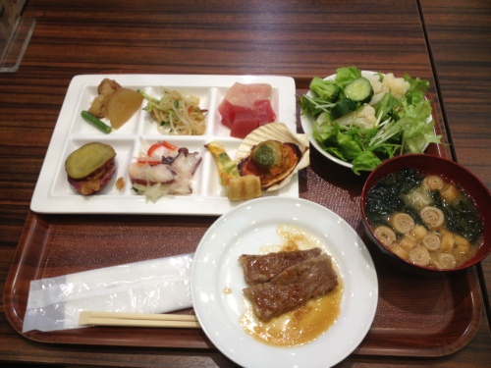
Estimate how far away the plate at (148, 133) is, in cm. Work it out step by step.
Edge pixels: (55, 128), (296, 131)
Physical span ≈ 28.4 cm
Span in pixels = sqrt((296 - 55)^2 + (131 - 128)^2) = 241 px
Focal length ≈ 500 px
Depth = focal length * physical span / span in pixels = 500 * 28.4 / 241 = 58.9 cm
